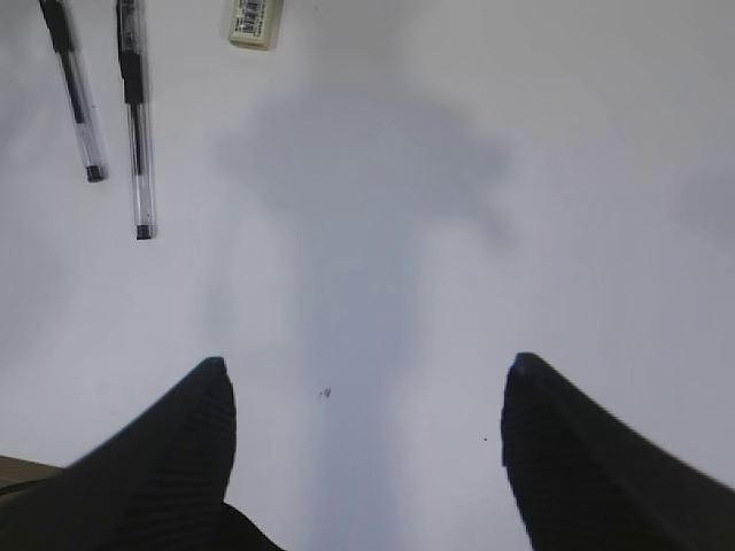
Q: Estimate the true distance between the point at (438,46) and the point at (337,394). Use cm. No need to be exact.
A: 21 cm.
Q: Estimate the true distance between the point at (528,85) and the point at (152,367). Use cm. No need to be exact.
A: 28 cm.
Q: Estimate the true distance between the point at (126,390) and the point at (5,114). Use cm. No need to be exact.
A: 19 cm.
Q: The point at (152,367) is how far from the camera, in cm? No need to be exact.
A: 34 cm.
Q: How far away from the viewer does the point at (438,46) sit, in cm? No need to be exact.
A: 33 cm.
